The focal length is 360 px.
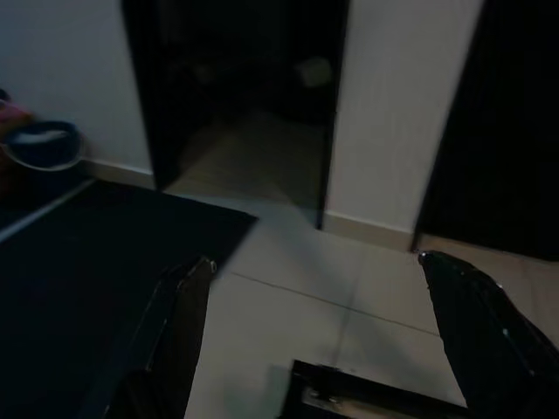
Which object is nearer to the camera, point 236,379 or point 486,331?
point 486,331

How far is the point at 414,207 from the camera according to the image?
3.958 ft

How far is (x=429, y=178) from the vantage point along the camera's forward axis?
3.760 feet

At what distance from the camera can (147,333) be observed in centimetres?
6.9

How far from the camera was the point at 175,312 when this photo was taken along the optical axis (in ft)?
0.248

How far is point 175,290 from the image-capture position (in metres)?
0.080

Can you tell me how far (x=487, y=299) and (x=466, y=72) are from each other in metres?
1.097

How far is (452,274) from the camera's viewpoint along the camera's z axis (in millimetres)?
94

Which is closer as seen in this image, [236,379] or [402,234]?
[236,379]

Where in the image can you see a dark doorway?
(254, 87)

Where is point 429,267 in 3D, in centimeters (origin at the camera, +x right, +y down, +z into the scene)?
(4.6, 1.8, 11.1)

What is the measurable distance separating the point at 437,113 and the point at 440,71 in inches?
4.65

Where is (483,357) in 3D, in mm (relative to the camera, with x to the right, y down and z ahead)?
(43, 32, 75)

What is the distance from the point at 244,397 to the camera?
86.8 centimetres

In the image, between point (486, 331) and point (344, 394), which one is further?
point (344, 394)

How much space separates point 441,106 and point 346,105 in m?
0.279

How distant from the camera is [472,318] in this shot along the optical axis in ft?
0.265
